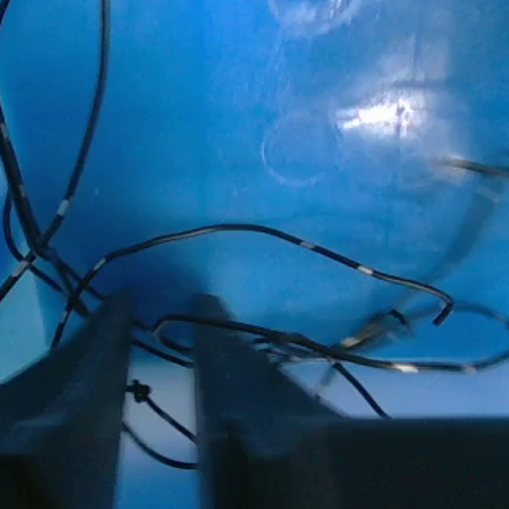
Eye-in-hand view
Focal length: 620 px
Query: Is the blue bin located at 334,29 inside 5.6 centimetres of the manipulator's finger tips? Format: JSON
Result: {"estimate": false}
